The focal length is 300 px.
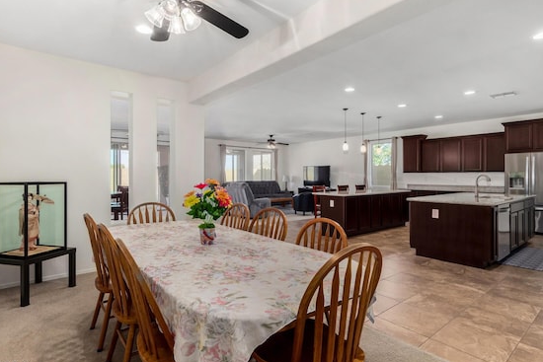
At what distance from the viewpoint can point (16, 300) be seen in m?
2.98

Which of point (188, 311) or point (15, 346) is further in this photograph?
point (15, 346)

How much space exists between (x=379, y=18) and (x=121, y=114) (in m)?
6.30

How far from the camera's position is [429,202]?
4.46 metres

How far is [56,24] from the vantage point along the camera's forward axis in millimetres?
2759

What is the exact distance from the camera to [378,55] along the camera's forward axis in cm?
350

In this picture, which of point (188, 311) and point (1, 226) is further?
point (1, 226)

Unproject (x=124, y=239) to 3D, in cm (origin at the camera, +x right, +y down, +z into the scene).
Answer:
(-112, 44, 233)

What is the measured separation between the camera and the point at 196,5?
191 cm

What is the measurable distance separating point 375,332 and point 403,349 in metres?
0.26

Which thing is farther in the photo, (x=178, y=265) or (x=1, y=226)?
(x=1, y=226)

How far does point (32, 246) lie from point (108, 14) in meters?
2.45

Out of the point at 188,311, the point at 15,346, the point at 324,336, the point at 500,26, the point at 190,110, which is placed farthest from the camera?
the point at 190,110

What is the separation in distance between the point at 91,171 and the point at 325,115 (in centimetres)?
503

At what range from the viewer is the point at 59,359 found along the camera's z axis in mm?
2028

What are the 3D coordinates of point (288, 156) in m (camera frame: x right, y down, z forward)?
(0.76, -1.08, 13.09)

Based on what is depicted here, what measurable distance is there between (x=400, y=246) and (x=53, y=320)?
188 inches

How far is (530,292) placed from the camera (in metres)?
3.09

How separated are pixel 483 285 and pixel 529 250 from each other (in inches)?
92.8

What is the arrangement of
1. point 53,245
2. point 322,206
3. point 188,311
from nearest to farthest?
point 188,311
point 53,245
point 322,206

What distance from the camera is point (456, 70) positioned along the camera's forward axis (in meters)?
3.97

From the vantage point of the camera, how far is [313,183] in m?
11.5

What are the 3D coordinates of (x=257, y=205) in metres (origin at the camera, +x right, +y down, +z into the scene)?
(-0.37, 0.65, 7.97)
